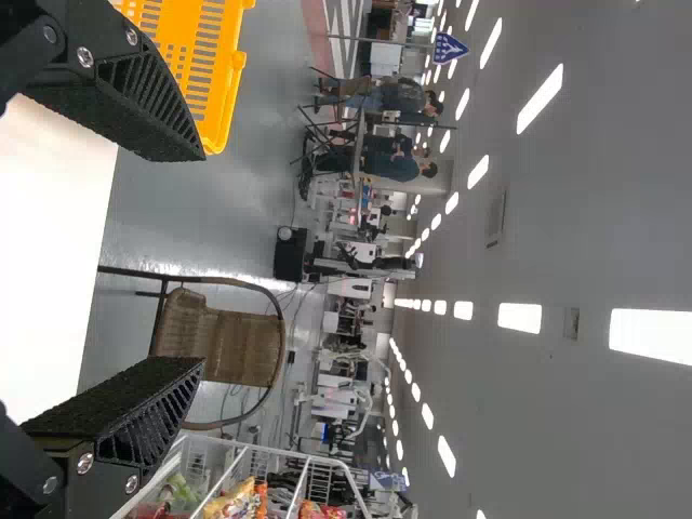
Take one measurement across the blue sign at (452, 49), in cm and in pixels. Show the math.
True span ≈ 46.8 cm
Edges: (434, 47), (467, 51)
Span in the image = √((467 − 434)² + (51 − 47)²) = 33 px
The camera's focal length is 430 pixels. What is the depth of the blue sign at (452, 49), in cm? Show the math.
Depth = focal length × true span / span in the image = 430 × 46.8 / 33 = 609.8 cm
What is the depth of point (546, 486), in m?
3.494
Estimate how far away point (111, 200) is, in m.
1.739
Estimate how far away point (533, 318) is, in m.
4.138
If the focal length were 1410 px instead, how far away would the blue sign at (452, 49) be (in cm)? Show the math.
Depth = focal length × true span / span in the image = 1410 × 46.8 / 33 = 1999.6 cm
